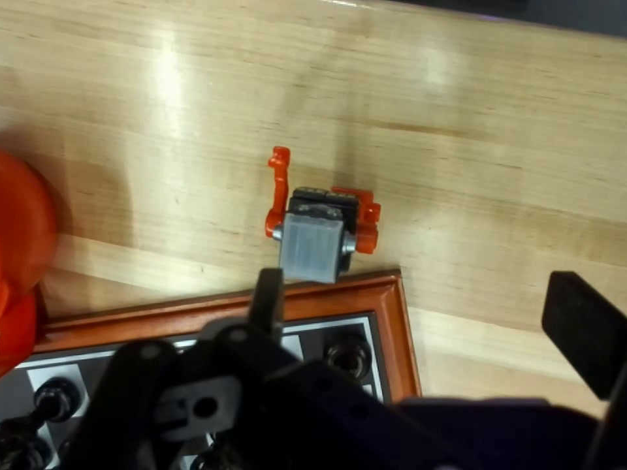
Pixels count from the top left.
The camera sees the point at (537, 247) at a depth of 28.6 centimeters.
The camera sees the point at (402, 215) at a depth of 29.5 centimeters.
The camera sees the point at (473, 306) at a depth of 30.0 centimeters.
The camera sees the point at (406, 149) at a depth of 28.5 centimeters.
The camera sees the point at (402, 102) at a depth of 28.0 centimeters.
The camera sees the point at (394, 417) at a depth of 8.2 centimeters.
